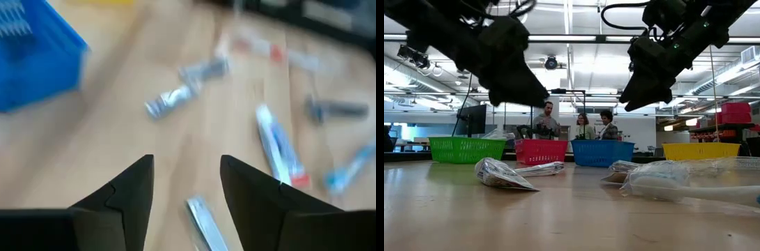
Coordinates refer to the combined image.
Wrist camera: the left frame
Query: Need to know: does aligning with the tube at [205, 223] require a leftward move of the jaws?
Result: no
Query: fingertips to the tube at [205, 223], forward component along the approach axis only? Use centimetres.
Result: approximately 5.8 cm
